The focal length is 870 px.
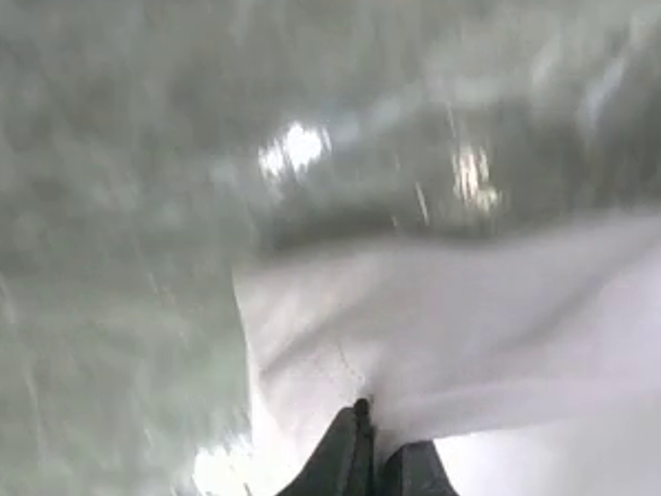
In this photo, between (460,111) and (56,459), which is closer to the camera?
(460,111)

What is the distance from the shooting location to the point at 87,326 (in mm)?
255

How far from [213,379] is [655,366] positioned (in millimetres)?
122

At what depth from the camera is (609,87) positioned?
0.217m

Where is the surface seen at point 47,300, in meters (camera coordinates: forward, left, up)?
(0.257, 0.080, -0.015)

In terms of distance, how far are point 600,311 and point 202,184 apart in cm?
11.2

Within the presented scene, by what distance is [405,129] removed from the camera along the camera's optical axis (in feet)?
0.754

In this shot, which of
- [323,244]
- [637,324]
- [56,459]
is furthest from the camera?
[56,459]

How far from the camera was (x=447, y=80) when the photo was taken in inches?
8.91

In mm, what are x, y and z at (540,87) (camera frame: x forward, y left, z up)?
(221, -54, 41)

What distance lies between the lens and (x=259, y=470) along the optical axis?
247 mm

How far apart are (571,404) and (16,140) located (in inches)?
6.68

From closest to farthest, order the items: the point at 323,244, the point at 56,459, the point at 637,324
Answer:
the point at 637,324 → the point at 323,244 → the point at 56,459

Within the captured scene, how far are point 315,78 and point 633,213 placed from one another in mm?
90

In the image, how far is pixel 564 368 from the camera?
0.223m

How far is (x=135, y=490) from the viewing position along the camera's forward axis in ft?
0.841

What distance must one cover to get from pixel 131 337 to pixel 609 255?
0.135 m

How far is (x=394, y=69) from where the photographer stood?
229 millimetres

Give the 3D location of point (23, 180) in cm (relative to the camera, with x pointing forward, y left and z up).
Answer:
(25.5, 8.5, 1.8)

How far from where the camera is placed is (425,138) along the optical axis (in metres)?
0.229

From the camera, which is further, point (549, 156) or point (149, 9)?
point (149, 9)

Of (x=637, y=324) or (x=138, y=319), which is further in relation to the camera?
(x=138, y=319)

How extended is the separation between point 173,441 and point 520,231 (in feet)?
0.380
